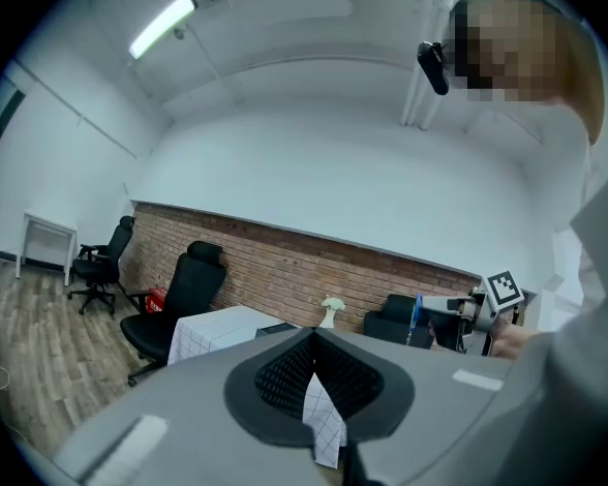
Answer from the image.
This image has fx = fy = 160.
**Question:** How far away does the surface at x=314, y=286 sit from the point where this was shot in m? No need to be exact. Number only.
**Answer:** 1.11

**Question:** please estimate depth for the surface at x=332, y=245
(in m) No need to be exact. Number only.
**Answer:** 1.17

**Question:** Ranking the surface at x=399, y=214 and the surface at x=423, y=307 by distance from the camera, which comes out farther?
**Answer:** surface at x=399, y=214

